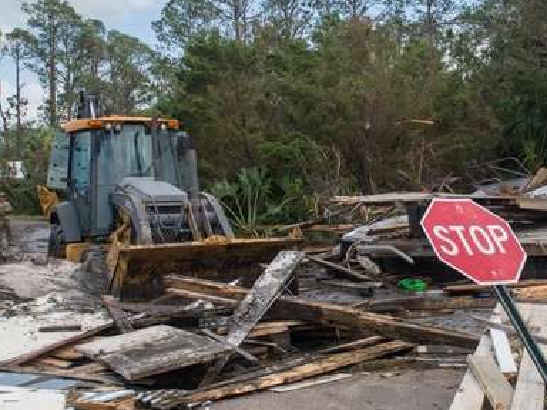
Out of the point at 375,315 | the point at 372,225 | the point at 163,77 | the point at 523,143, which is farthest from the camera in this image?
the point at 163,77

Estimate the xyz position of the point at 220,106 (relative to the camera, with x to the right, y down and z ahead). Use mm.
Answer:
(-1437, -2794, 24266)

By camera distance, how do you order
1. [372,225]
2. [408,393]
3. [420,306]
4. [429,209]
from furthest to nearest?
[372,225], [420,306], [408,393], [429,209]

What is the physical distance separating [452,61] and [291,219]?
9893 millimetres

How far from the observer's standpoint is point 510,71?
25943 mm

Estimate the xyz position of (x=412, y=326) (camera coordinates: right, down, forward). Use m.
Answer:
(1.47, 1.29, 8.72)

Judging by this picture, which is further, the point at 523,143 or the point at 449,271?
the point at 523,143

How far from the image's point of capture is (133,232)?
11.7 m

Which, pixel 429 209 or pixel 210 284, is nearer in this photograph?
pixel 429 209

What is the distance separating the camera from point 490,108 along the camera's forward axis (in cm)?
2510

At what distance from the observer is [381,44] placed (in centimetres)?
2418

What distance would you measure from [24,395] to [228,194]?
14.5m

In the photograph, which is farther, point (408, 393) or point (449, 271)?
point (449, 271)

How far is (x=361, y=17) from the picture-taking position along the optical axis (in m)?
25.8

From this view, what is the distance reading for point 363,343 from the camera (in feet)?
29.1

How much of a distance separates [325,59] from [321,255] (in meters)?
10.4

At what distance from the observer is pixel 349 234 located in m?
15.4

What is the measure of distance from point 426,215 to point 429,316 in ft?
24.1

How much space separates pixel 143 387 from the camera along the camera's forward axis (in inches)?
302

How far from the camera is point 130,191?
12.3 meters

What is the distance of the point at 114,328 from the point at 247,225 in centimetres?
1120

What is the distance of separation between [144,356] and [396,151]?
55.0 ft

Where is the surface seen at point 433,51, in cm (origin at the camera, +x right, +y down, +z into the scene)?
(469, -448, 2414)
